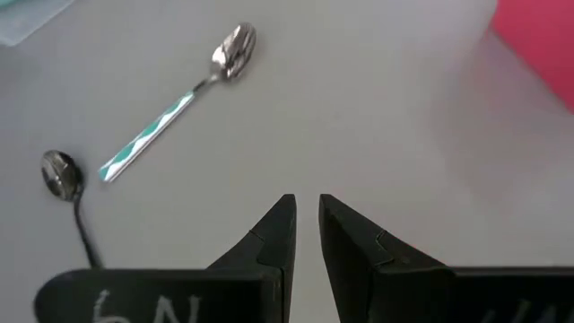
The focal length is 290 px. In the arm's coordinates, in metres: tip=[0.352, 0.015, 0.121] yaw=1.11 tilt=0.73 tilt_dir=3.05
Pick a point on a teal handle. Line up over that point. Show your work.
Teal handle: pixel (112, 169)
Going straight down, the gripper lands at: (348, 229)
Error right in the image: about -0.221 m
Error up in the image: about 0.059 m
Image right, in the arm's axes = (cos(yaw), sin(yaw)) = (cos(1.11), sin(1.11)) = (0.445, 0.896)
Image up, in the arm's axes = (-sin(yaw), cos(yaw)) = (-0.896, 0.445)
Move = error right * image right + error up * image up = -0.221 * (0.445, 0.896) + 0.059 * (-0.896, 0.445) = (-0.151, -0.172) m
Target = tip + move = (0.352, 0.015) + (-0.151, -0.172) = (0.201, -0.157) m
Distance to move = sqrt((-0.151)^2 + (-0.172)^2) = 0.229 m
Lined up before moving (within 0.02 m)? 0.229 >= 0.02, so no
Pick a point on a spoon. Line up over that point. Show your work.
Spoon: pixel (231, 54)
Going straight down, the gripper lands at: (348, 229)
Error right in the image: about -0.093 m
Error up in the image: about 0.157 m
Image right, in the arm's axes = (cos(yaw), sin(yaw)) = (cos(1.11), sin(1.11)) = (0.445, 0.896)
Image up, in the arm's axes = (-sin(yaw), cos(yaw)) = (-0.896, 0.445)
Move = error right * image right + error up * image up = -0.093 * (0.445, 0.896) + 0.157 * (-0.896, 0.445) = (-0.182, -0.013) m
Target = tip + move = (0.352, 0.015) + (-0.182, -0.013) = (0.170, 0.002) m
Distance to move = sqrt((-0.182)^2 + (-0.013)^2) = 0.182 m
Lined up before moving (within 0.02 m)? 0.182 >= 0.02, so no
